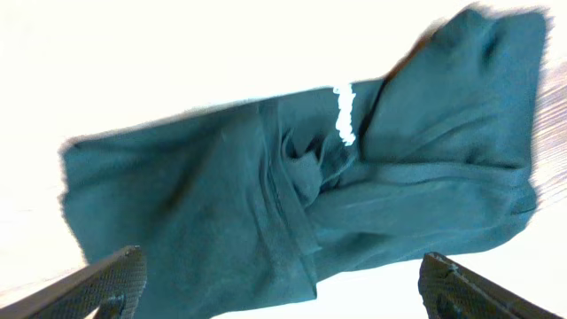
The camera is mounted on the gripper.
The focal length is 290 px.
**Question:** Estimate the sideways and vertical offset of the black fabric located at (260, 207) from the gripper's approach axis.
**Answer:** 1.8 centimetres to the left; 6.6 centimetres down.

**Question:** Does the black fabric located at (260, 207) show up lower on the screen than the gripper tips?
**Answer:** No.

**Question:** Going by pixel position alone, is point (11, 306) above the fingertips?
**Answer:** No.

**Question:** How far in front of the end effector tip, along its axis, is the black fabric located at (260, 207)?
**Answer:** 12.3 centimetres.

